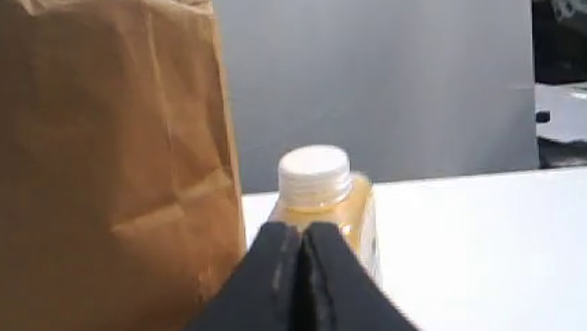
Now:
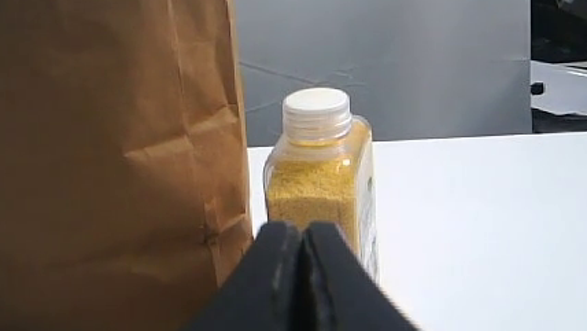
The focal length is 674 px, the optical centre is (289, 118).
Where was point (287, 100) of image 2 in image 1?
[283, 162]
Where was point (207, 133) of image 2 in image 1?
[200, 199]
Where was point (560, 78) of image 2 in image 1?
[565, 104]
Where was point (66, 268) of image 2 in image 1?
out of view
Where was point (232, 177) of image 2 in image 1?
[227, 243]
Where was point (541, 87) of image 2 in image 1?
[546, 115]
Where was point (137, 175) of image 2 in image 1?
[127, 247]
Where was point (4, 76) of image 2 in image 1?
out of view
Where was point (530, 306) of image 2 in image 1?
out of view
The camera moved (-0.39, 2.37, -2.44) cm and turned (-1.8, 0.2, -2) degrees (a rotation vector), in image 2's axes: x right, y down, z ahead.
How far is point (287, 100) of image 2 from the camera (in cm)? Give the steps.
In image 1: (283, 162)
Lens distortion: small
Without the rotation = (283, 162) rotated by (1.8, -0.2, 2) degrees = (279, 141)
Parallax in y = 141 - 100 = 41 px
Pixels from centre = 141 - 118 = 23 px
Depth = (focal length * move down - pixels from centre * move ahead) / parallax = (674 * 2.37 - 23 * (-2.44)) / 41 = (1597.38 - (-56.12)) / 41 = 1653.5 / 41 = 40.3 cm
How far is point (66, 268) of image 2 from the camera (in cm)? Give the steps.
In image 1: out of view, so can't triangulate
Depth by eye: about 43.8 cm
